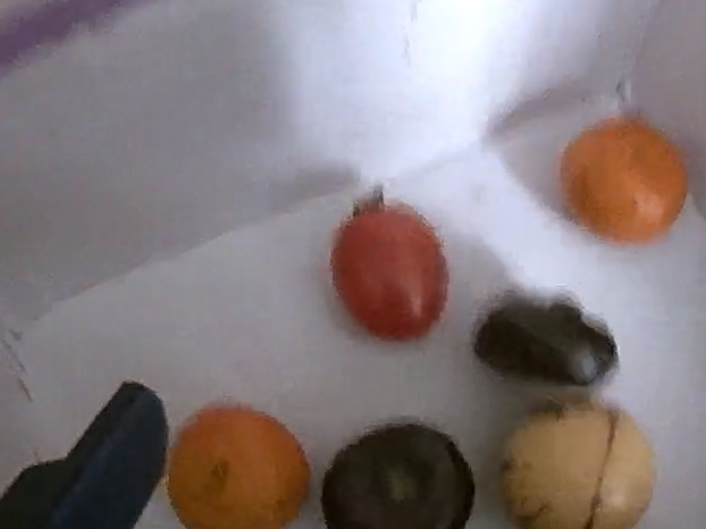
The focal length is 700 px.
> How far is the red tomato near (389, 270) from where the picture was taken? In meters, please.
The red tomato near (389, 270) sits about 0.193 meters away.
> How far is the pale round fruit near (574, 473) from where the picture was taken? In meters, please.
The pale round fruit near (574, 473) sits about 0.163 meters away.
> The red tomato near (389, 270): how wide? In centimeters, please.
Close to 3.3 centimeters.
